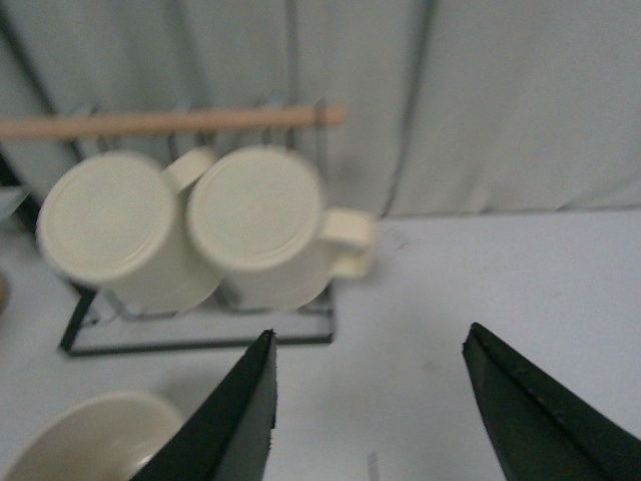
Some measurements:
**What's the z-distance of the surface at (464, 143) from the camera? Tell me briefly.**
35.5 centimetres.

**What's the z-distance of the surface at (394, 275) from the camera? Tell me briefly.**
38.7 centimetres.

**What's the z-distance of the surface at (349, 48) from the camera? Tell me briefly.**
28.4 centimetres.

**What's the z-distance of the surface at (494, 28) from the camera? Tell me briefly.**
27.5 centimetres.

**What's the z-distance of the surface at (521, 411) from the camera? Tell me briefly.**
7.8 centimetres.

